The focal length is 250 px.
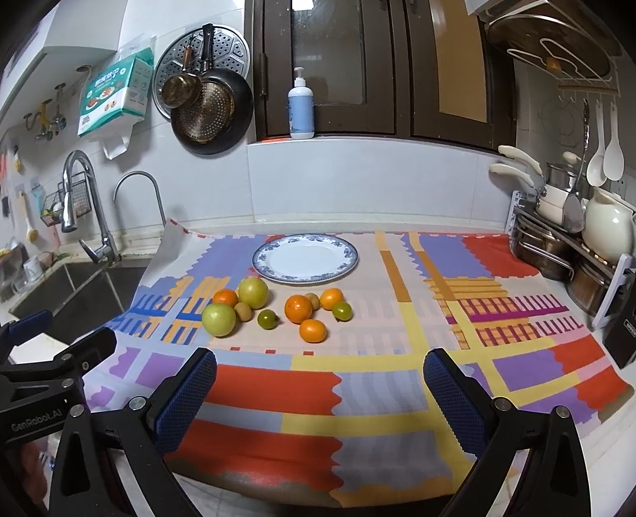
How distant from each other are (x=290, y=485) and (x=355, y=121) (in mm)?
705

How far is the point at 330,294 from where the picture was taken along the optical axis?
1.235 feet

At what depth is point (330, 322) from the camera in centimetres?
35.8

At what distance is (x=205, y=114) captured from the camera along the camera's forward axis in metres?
0.477

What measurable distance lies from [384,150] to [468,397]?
57.8 centimetres

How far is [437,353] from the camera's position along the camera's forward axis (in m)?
0.093

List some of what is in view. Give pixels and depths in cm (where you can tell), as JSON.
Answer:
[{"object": "dish rack", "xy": [568, 242]}, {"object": "small brown fruit", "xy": [243, 311], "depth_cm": 35.8}, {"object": "white plate", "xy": [305, 259], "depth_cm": 53.2}]

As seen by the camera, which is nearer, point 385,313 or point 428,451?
point 428,451

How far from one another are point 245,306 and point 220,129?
1.357ft

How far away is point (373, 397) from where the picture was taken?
9.52 inches

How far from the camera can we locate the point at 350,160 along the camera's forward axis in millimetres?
564

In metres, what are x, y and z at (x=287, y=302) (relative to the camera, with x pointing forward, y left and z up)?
(0.357, 0.043, -0.063)

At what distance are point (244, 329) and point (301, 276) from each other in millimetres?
153

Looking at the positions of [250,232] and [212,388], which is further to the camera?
[250,232]

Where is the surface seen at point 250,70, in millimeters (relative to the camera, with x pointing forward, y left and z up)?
(472, 162, 459)

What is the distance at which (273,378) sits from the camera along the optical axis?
27.0 centimetres

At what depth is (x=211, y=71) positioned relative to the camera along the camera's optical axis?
0.436 metres

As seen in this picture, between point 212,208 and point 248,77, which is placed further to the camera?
point 212,208
